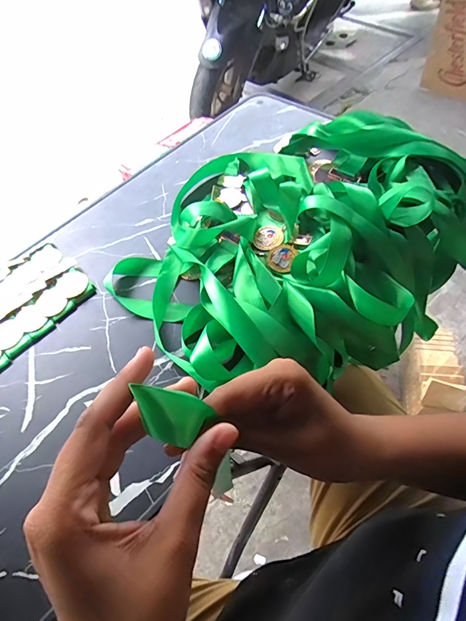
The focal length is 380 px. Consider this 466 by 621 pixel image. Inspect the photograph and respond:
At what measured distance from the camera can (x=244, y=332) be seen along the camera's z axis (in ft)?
1.209

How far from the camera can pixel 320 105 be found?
2.089m

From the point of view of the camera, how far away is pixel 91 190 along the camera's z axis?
227.7 cm

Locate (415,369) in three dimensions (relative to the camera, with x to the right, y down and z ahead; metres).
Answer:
(0.444, 0.145, 0.940)

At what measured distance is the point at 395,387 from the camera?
1069 millimetres

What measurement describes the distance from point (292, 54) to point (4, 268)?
6.223 feet

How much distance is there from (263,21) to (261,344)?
1708 millimetres

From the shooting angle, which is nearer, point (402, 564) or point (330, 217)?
point (402, 564)

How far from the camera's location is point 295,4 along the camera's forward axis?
1.377 m

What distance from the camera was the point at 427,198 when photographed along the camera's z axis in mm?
415

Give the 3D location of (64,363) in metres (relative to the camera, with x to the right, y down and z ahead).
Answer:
(-0.186, 0.058, 0.417)

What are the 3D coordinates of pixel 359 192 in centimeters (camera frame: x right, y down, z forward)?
(13.9, -12.9, 42.4)

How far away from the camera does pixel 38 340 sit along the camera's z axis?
1.440ft

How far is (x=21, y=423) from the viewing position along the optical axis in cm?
38.4

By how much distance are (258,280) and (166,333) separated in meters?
0.118

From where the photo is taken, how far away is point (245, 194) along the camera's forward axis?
1.739ft

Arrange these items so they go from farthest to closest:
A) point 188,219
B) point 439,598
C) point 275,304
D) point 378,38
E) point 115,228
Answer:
point 378,38 > point 115,228 > point 188,219 > point 275,304 > point 439,598

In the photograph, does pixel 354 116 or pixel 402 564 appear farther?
pixel 354 116

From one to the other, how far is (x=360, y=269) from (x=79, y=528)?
35.8cm

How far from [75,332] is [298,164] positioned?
1.121ft

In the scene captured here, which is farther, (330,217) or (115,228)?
(115,228)

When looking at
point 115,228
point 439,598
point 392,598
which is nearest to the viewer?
point 439,598

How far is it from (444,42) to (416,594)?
201.0 cm
